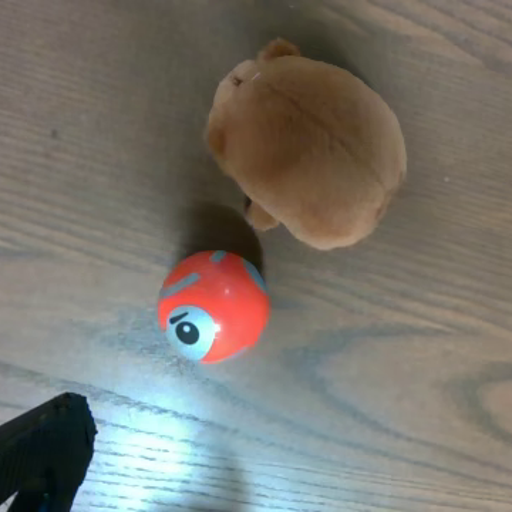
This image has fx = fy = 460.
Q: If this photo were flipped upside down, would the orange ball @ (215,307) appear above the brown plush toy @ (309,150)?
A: Yes.
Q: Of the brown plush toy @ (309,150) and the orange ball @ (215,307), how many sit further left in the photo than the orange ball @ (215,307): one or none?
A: None.
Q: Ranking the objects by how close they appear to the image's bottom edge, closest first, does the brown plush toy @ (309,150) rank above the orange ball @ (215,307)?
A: No.
